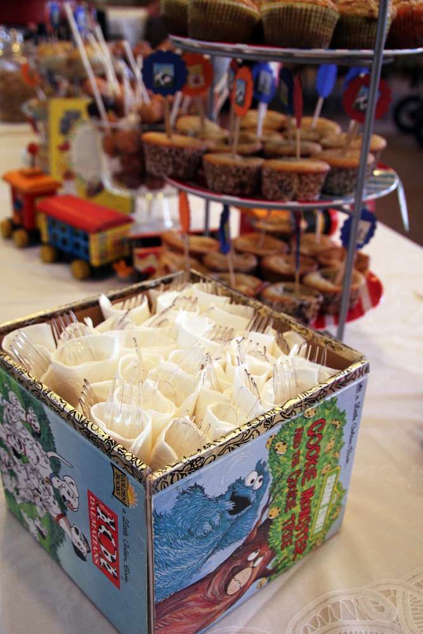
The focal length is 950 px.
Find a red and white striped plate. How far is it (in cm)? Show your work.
Pixel: (361, 305)
Edges: (318, 329), (382, 285)
Size in pixels = sqrt((382 - 318)^2 + (329 - 285)^2) = 78 px
Real size: about 9.2 cm
Depth = focal length * real size / size in pixels = 950 * 9.2 / 78 = 112.1 cm
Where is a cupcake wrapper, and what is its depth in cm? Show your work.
Pixel: (356, 32)
Edges: (333, 36), (389, 26)
Size in pixels = sqrt((389 - 333)^2 + (36 - 26)^2) = 57 px
Real size: about 5.4 cm
Depth = focal length * real size / size in pixels = 950 * 5.4 / 57 = 90.0 cm
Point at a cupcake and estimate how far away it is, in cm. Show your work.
Pixel: (293, 179)
Edges: (261, 182), (325, 175)
Size in pixels = sqrt((325 - 261)^2 + (182 - 175)^2) = 64 px
Real size: about 6.6 cm
Depth = focal length * real size / size in pixels = 950 * 6.6 / 64 = 98.0 cm
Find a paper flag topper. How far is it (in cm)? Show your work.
Pixel: (298, 100)
Edges: (297, 75), (299, 127)
Size in pixels = sqrt((299 - 297)^2 + (127 - 75)^2) = 52 px
Real size: about 5.2 cm
Depth = focal length * real size / size in pixels = 950 * 5.2 / 52 = 95.0 cm
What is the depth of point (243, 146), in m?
1.050
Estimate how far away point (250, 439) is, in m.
0.681
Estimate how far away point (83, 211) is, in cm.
124.5
